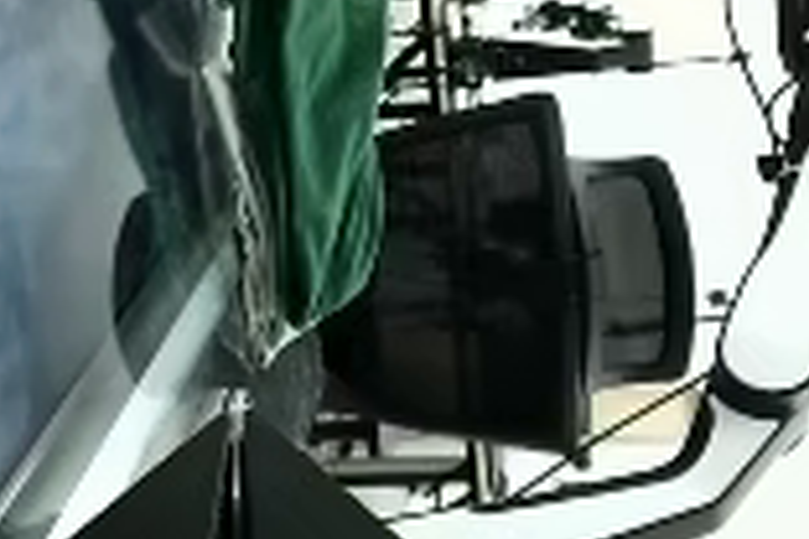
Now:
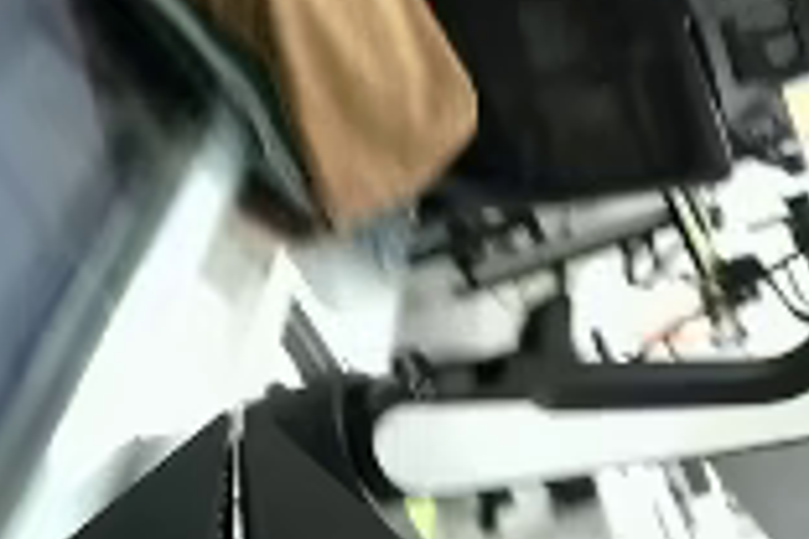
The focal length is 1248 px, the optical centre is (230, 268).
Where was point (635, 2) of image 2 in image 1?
[539, 265]
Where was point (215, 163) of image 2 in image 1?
[209, 282]
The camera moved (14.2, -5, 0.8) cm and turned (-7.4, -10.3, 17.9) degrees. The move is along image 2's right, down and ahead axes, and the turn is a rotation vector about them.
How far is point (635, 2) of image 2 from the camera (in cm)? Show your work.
Same point in image 1: (539, 265)
Lens distortion: small
Without the rotation = (539, 265) rotated by (7.4, 10.3, -17.9) degrees = (750, -40)
Shift in x = 750 − 635 = 115 px
Pixels from centre = 750 − 230 = 520 px
Depth = (focal length × move right − pixels from centre × move ahead) ÷ shift = (1248 × 14.2 − 520 × 0.8) ÷ 115 = (17721.6 − 416) ÷ 115 = 17305.6 ÷ 115 = 150.5 cm
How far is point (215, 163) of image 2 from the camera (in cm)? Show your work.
Same point in image 1: (209, 282)
Lens distortion: small
Without the rotation = (209, 282) rotated by (7.4, 10.3, -17.9) degrees = (412, 92)
Shift in x = 412 − 215 = 197 px
Pixels from centre = 412 − 230 = 182 px
Depth = (focal length × move right − pixels from centre × move ahead) ÷ shift = (1248 × 14.2 − 182 × 0.8) ÷ 197 = (17721.6 − 145.6) ÷ 197 = 17576 ÷ 197 = 89.2 cm
